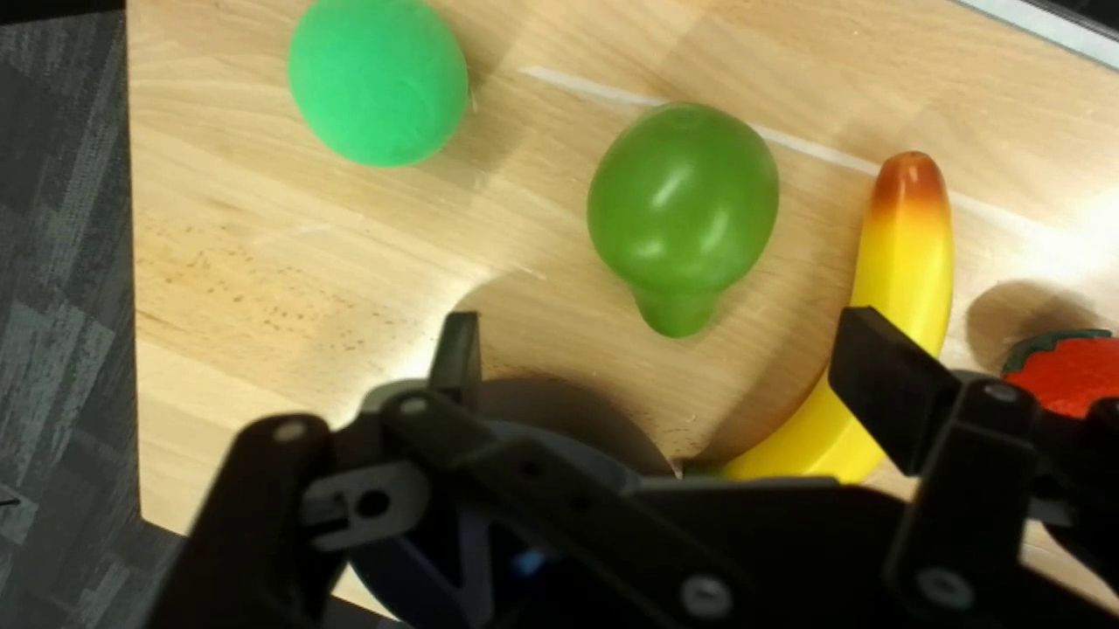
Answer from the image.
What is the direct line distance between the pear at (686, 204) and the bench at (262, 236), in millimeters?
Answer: Roughly 212 mm
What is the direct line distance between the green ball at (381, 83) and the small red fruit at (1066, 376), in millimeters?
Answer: Roughly 256 mm
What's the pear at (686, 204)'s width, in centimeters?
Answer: Roughly 6.1 cm
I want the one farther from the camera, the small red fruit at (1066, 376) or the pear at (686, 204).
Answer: The small red fruit
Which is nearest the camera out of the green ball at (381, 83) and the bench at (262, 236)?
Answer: The green ball
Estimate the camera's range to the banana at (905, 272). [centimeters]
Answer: Roughly 22.2 cm
